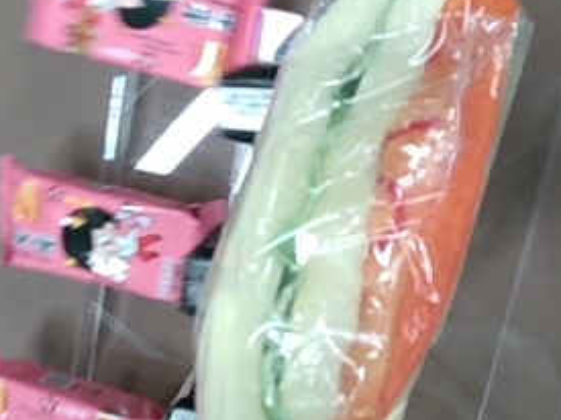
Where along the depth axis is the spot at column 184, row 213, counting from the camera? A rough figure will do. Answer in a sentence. The distance between the camera and the spot at column 184, row 213 comes out to 39 centimeters.
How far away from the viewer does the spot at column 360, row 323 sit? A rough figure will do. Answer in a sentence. The camera is separated from the spot at column 360, row 323 by 15 centimeters.
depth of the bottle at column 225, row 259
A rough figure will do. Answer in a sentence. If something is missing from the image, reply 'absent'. absent
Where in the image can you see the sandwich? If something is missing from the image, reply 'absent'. column 355, row 284
